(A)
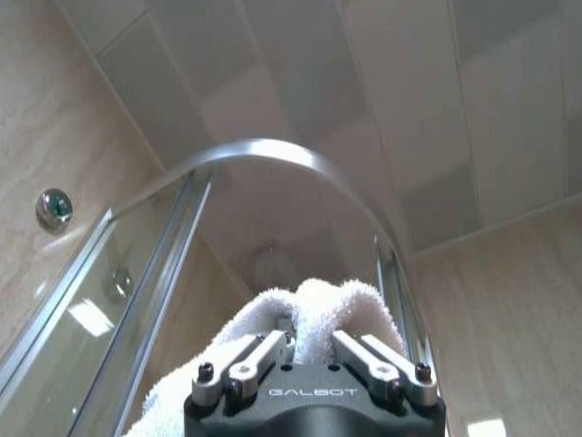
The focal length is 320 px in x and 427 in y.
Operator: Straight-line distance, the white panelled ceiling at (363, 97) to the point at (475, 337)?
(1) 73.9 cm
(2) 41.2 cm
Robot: 1
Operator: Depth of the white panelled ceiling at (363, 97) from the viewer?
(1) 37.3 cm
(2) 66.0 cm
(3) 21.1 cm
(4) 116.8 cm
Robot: 4
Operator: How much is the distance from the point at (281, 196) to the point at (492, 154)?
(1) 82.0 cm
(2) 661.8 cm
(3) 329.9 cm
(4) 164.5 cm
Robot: 1
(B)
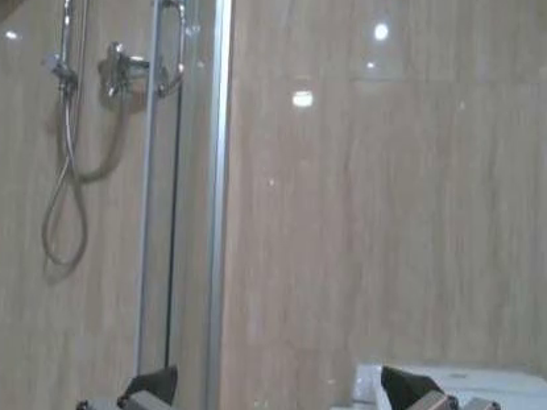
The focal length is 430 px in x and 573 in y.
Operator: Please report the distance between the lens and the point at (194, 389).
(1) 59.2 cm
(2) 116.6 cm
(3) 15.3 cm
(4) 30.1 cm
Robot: 2
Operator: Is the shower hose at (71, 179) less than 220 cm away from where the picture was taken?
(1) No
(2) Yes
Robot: 2
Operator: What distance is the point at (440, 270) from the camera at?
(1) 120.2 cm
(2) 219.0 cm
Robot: 1
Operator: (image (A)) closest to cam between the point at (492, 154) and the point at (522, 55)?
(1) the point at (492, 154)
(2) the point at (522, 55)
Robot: 2
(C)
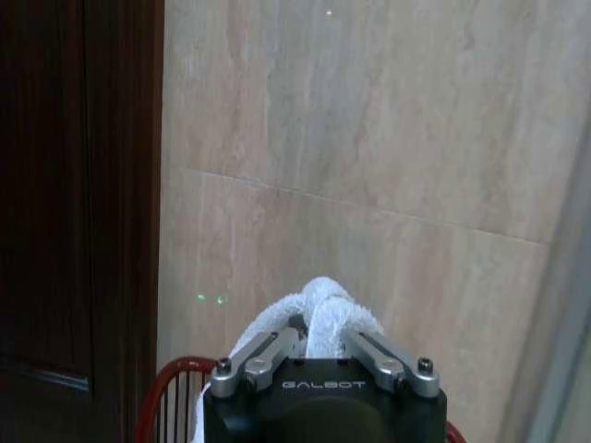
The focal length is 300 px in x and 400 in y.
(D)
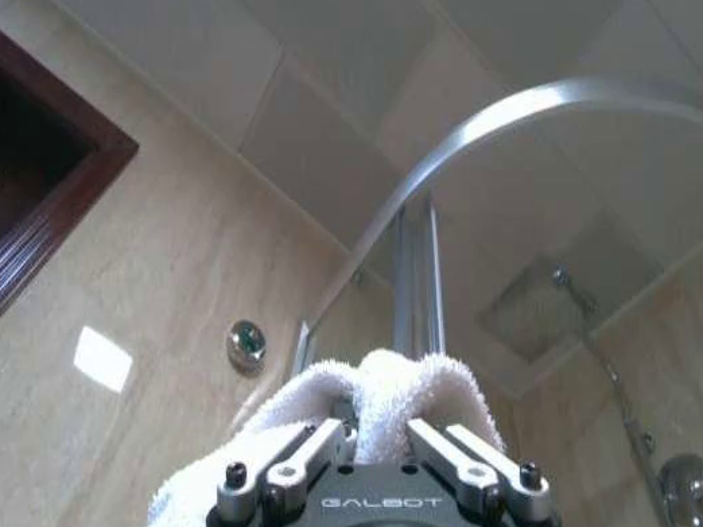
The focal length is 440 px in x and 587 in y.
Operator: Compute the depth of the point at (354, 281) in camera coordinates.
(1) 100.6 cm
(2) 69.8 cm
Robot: 1
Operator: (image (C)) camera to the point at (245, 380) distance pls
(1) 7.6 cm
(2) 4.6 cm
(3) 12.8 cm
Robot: 3
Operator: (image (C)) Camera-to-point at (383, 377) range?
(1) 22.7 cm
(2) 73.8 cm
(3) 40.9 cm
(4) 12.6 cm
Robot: 4
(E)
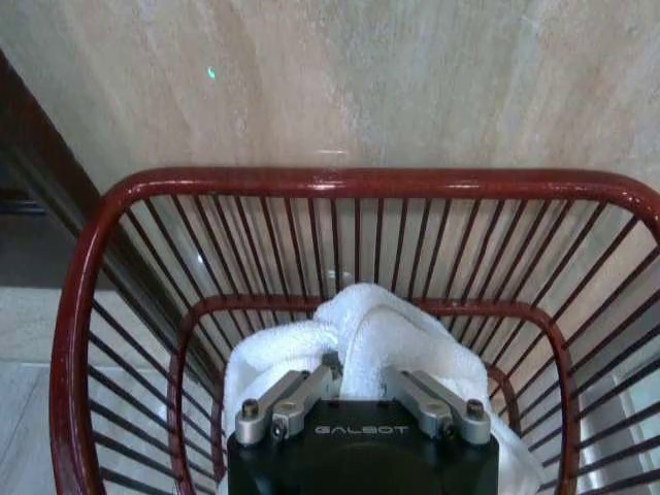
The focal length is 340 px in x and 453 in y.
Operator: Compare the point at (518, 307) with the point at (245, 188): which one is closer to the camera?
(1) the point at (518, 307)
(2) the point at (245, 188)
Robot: 2
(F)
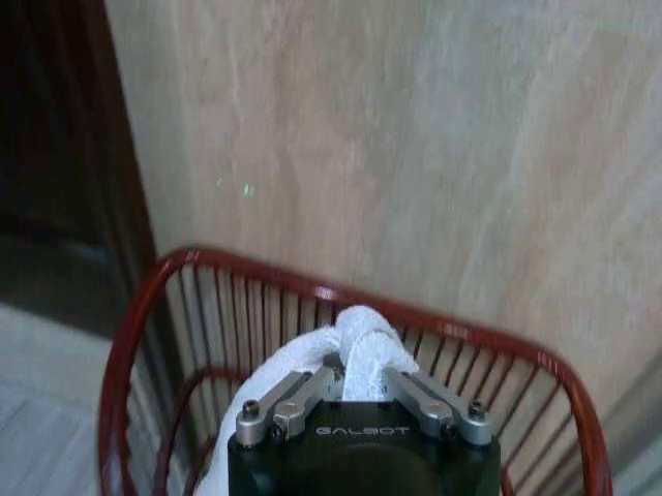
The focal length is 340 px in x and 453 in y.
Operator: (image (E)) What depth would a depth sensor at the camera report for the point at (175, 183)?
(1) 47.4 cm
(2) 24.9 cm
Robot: 2
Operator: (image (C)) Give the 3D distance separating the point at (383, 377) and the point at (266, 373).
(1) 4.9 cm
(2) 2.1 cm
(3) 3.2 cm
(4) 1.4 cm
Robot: 1
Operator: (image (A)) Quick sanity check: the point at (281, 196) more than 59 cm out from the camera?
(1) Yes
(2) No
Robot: 1
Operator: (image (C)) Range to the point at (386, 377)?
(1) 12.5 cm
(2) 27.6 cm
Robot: 1
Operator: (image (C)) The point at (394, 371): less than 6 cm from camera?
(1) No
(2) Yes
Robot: 1
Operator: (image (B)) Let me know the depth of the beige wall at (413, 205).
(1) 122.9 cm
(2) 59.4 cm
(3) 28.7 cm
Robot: 1
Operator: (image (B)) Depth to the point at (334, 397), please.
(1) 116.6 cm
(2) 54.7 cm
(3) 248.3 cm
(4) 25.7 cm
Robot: 1
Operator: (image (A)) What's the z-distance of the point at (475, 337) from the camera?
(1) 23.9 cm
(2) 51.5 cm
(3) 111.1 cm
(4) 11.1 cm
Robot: 3
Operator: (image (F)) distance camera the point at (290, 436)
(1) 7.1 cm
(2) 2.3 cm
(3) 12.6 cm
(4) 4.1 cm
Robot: 3
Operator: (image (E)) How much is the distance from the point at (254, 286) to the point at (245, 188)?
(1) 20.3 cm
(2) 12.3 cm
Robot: 2
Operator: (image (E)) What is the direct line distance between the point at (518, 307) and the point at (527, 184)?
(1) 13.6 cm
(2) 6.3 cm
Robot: 1
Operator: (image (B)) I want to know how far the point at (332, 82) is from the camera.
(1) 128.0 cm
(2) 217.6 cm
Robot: 1
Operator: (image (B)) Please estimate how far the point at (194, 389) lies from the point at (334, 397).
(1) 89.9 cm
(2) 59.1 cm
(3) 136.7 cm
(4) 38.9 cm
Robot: 4
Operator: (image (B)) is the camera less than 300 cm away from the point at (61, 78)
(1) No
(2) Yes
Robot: 2
